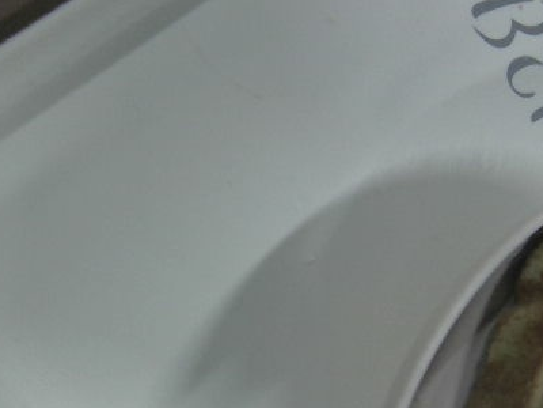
Prompt: Tell me if point 412,142 is nearer to the camera than 20 inches. Reply YES or NO.
Response: YES

Prompt: Tell me how far into the scene point 502,378 sits, measured from the camera.
Response: 6.1 inches

Prompt: Give me the range from the camera to point 384,142.
Response: 7.4 inches

Prompt: Where along the depth axis is point 335,181, counting from the camera?
Response: 7.2 inches

Prompt: Which of point 68,101 and point 352,400 is the camera farther from?
Response: point 352,400

